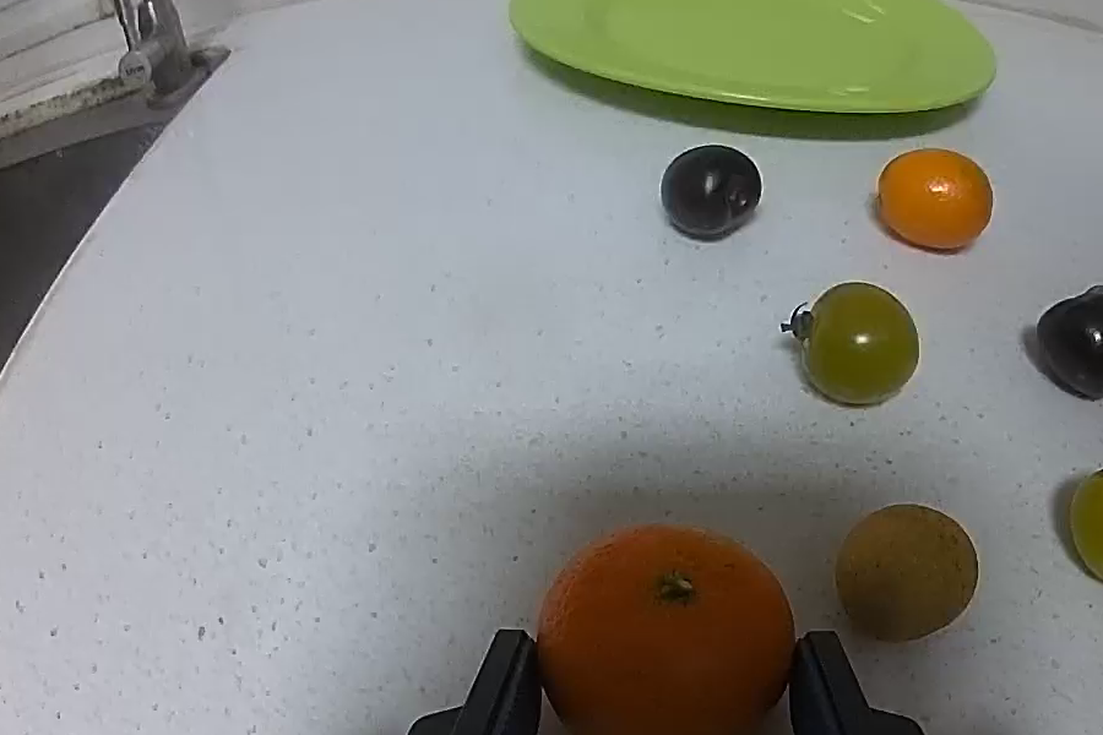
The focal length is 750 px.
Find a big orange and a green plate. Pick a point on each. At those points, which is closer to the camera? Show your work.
Big orange: at (667, 644), depth ~ 10.1 cm
Green plate: at (748, 27), depth ~ 31.0 cm
Depths: 10.1 < 31.0
Closer to the camera: big orange
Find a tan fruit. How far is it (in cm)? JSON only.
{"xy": [906, 571], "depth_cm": 12.8}
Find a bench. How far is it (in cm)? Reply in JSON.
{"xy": [244, 486], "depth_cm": 15.5}
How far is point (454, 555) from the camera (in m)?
0.149
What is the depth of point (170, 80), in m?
0.308
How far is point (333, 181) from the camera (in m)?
0.231
